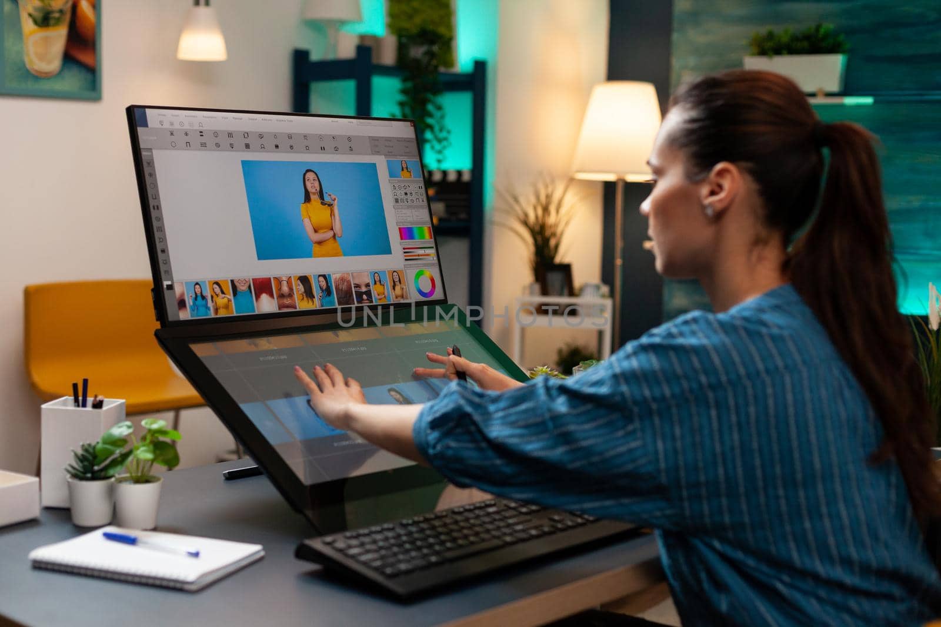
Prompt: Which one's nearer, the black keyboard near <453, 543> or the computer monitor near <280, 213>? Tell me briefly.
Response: Looks like the black keyboard.

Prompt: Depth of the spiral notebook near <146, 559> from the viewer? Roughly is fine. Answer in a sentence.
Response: It's 1.8 m away.

